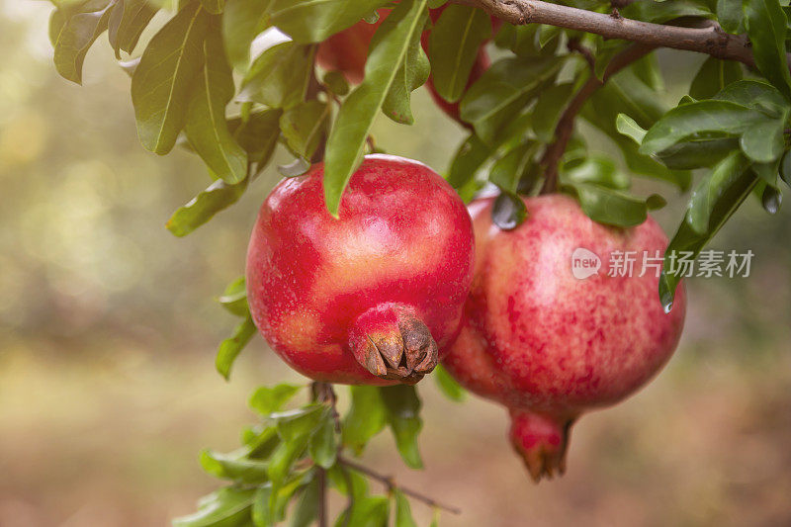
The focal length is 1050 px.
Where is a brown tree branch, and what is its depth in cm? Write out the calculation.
Position in the image: (574, 111)
Edge pixels: (541, 192), (636, 43)
Apparent size = sqrt((636 - 541)^2 + (192 - 43)^2) = 177 px
Physical size ≈ 7.2 cm
Depth = focal length * physical size / apparent size = 1050 * 7.2 / 177 = 42.7 cm
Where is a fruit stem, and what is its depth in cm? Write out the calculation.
Position in the image: (395, 485)
Edge pixels: (338, 459), (460, 513)
Apparent size = sqrt((460 - 338)^2 + (513 - 459)^2) = 133 px
Physical size ≈ 5.8 cm
Depth = focal length * physical size / apparent size = 1050 * 5.8 / 133 = 45.8 cm
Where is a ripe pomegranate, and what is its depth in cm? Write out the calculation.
Position in the image: (559, 323)
Edge pixels: (533, 478), (576, 203)
Apparent size = sqrt((576 - 533)^2 + (478 - 203)^2) = 278 px
Physical size ≈ 10.4 cm
Depth = focal length * physical size / apparent size = 1050 * 10.4 / 278 = 39.3 cm
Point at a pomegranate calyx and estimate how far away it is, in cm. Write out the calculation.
Position in the image: (394, 344)
Edge pixels: (354, 322), (435, 366)
Apparent size = sqrt((435 - 354)^2 + (366 - 322)^2) = 92 px
Physical size ≈ 2.9 cm
Depth = focal length * physical size / apparent size = 1050 * 2.9 / 92 = 33.1 cm
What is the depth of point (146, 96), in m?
0.344
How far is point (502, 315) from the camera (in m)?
0.386
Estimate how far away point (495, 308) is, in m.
0.387
